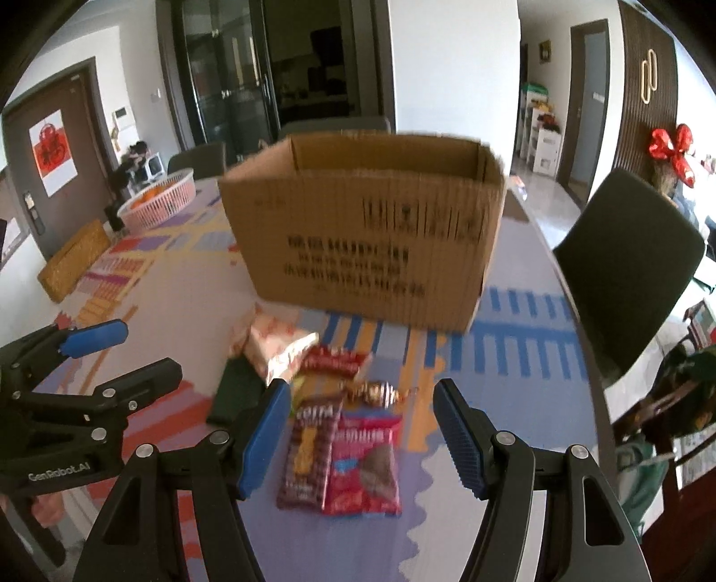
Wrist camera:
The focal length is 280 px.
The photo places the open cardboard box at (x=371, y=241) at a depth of 20.2 centimeters.
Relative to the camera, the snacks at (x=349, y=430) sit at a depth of 18.7 centimeters.
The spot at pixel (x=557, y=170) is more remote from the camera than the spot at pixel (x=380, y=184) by 225.8 centimeters.
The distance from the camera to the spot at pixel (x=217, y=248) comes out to 40.9 centimeters.
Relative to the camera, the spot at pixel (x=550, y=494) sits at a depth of 5.6 centimeters.
